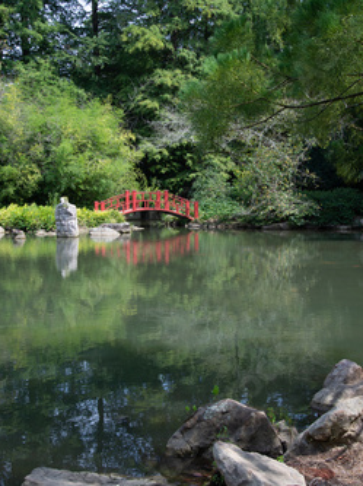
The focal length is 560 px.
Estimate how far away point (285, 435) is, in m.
3.077
